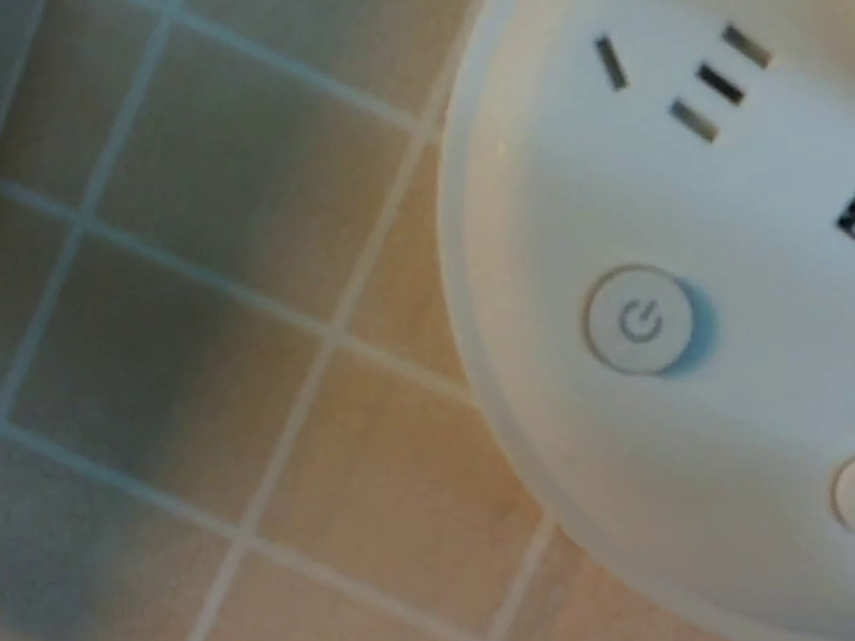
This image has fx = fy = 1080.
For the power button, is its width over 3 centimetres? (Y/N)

N

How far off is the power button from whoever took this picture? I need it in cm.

15.4 centimetres

